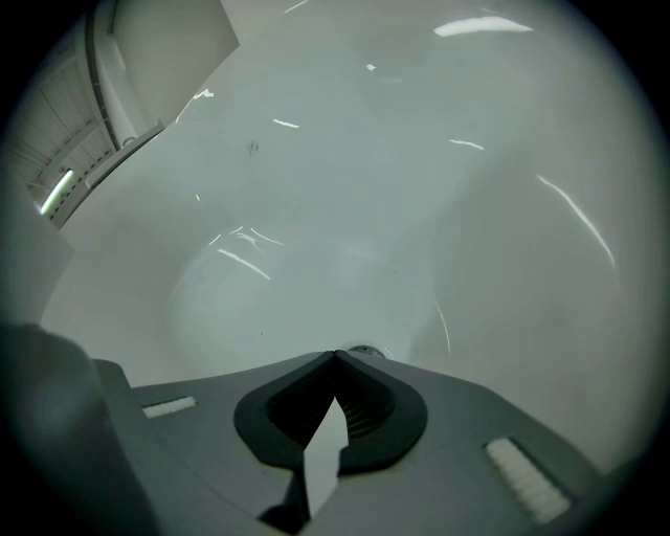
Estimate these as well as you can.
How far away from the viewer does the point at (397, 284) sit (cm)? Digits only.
23.8
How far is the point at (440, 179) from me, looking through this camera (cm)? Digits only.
14.9
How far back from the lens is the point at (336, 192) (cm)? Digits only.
25.4
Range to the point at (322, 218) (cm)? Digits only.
30.4
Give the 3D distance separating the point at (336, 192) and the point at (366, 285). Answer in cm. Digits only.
16.7
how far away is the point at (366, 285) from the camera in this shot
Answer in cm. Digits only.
26.0
